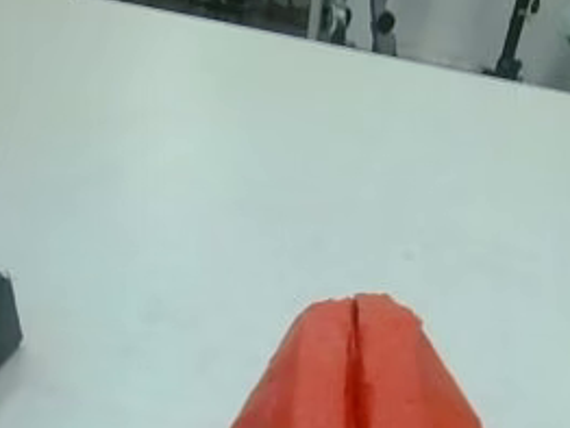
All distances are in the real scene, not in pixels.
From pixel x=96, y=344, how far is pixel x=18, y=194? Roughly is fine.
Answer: ~5 inches.
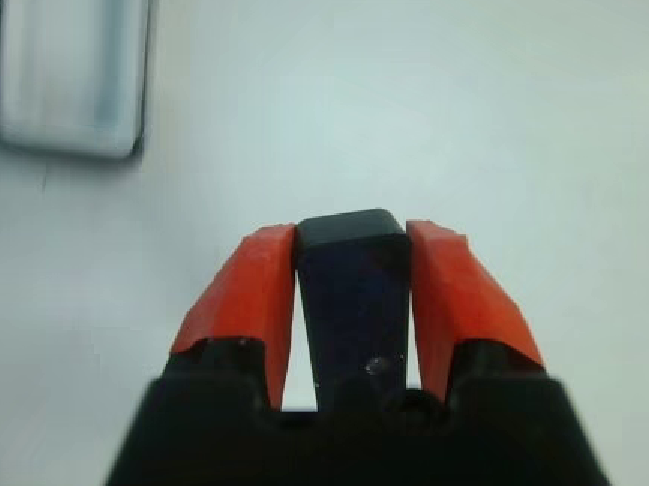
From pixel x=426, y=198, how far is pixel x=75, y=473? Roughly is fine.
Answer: ~9 inches.
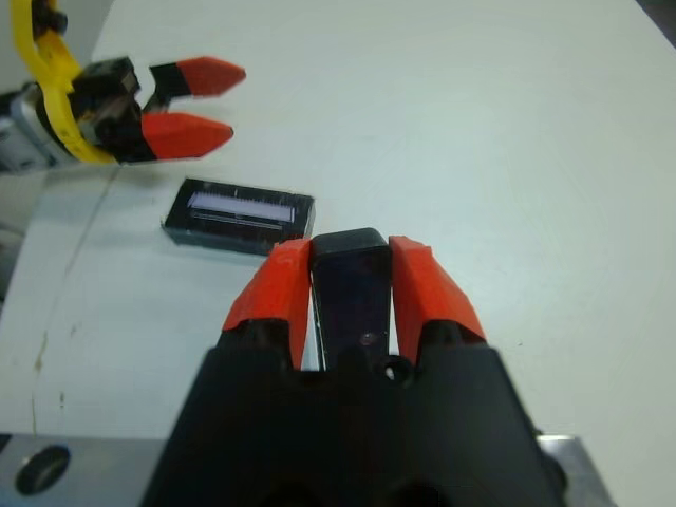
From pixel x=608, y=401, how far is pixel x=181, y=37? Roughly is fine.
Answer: ~22 inches.
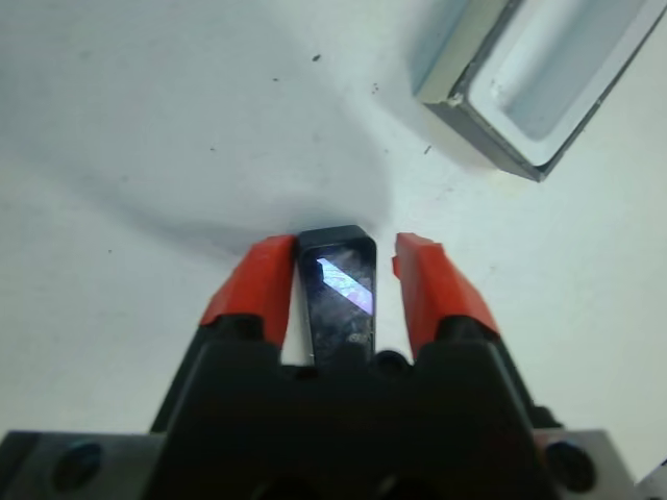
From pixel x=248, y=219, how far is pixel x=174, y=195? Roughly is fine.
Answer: ~1 inch.
